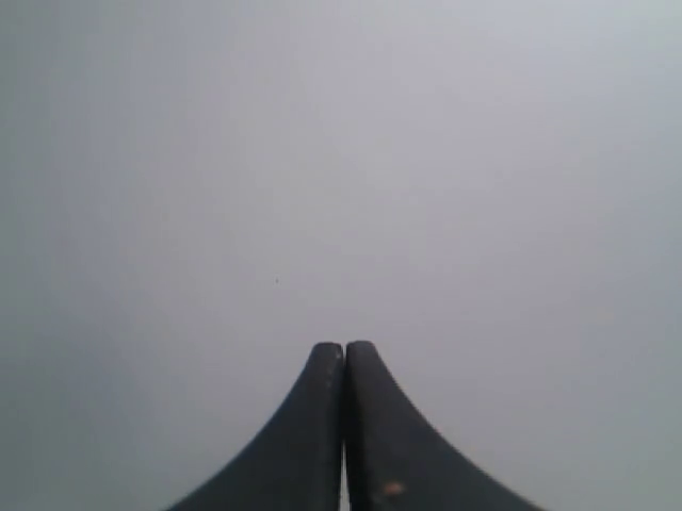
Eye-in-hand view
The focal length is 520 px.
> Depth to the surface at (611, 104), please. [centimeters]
34.7
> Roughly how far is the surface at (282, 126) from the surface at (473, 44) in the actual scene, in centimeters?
13.9
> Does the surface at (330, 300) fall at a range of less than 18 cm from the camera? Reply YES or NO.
NO
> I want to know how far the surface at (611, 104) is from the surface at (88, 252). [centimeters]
36.4
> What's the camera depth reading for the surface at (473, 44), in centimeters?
35.2
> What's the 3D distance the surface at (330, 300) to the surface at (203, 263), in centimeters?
9.1
